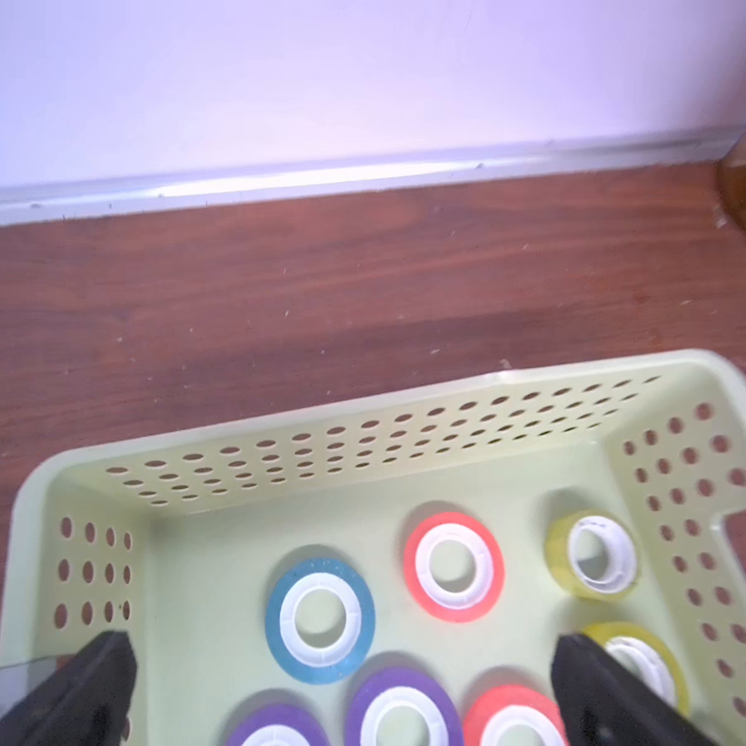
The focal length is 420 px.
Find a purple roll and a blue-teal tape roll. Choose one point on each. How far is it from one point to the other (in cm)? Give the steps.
Purple roll: pixel (396, 687), depth ≈ 19.7 cm
Blue-teal tape roll: pixel (313, 664), depth ≈ 19.9 cm
Gap in the image plane ≈ 4.0 cm
Depth gap = 19.9 - 19.7 = 0.2 cm
Distance = √(gap in the image plane² + depth gap²) = √(4.0² + 0.2²) = 4.0 cm
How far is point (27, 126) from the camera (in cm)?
28.2
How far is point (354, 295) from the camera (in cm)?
29.4
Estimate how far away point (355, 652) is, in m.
0.20
